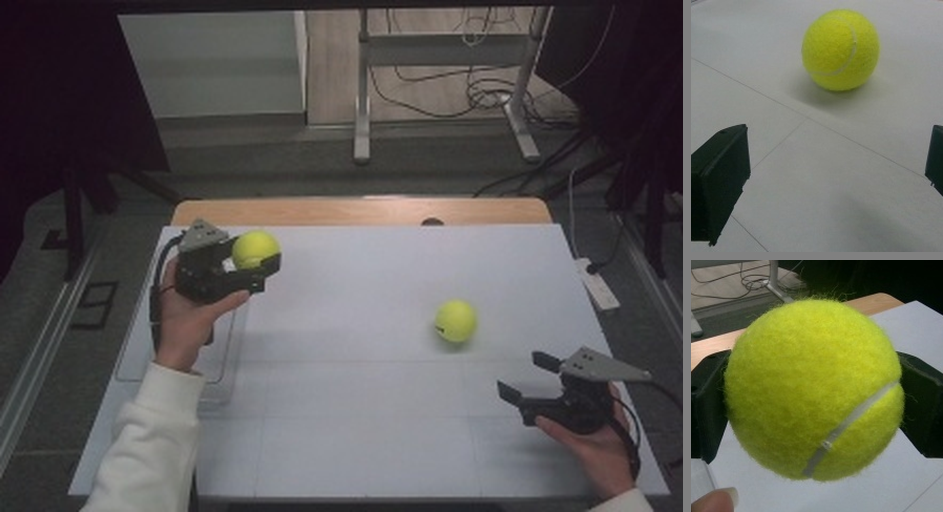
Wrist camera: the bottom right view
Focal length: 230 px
Before I pick it up, is the yellow tennis ball located at x=813, y=388 wider than 4 cm?
Answer: yes
what depth is the yellow tennis ball located at x=813, y=388 at
Answer in a sentence.
Answer: The camera's distance to the yellow tennis ball located at x=813, y=388 comes out to 7.1 cm.
